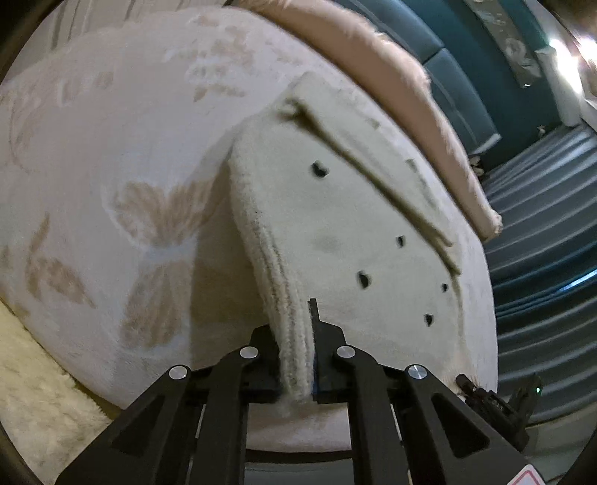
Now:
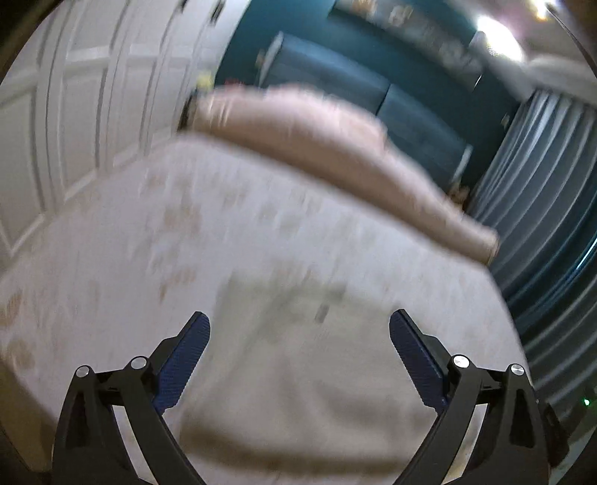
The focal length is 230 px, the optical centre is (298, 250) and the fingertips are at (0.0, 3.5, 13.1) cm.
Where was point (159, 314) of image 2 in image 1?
[192, 108]
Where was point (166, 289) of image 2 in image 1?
[206, 92]
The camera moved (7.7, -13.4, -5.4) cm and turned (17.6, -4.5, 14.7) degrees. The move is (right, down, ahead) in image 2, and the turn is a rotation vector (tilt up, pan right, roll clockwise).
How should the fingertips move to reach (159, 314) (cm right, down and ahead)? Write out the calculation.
In image 1: (192, 108)
Lens distortion: too large to triangulate
Estimated depth ≈ 26.4 cm
Right of the camera ≈ -19.1 cm
Down from the camera ≈ 8.7 cm
From the fingertips = (right, down, depth) - fingertips = (-19.1, 8.7, 26.4) - (0.0, 3.5, 13.1) = (-19.1, 5.2, 13.3) cm
Between the fingers? no
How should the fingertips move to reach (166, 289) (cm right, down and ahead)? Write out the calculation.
In image 1: (206, 92)
Lens distortion: too large to triangulate
Estimated depth ≈ 29.3 cm
Right of the camera ≈ -19.4 cm
Down from the camera ≈ 5.7 cm
From the fingertips = (right, down, depth) - fingertips = (-19.4, 5.7, 29.3) - (0.0, 3.5, 13.1) = (-19.4, 2.2, 16.2) cm
Between the fingers? no
